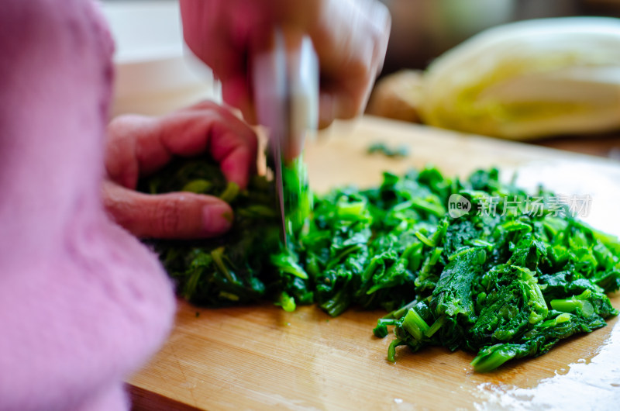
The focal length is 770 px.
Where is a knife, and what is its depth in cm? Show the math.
Position in the image: (287, 119)
Edges: (280, 29), (286, 245)
Size in the image = sqrt((286 - 280)^2 + (245 - 29)^2) = 216 px
True size: about 12.0 cm
Depth = focal length * true size / size in the image = 770 * 12.0 / 216 = 42.8 cm
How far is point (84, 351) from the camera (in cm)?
37.1
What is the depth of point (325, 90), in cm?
50.0
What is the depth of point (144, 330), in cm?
39.2
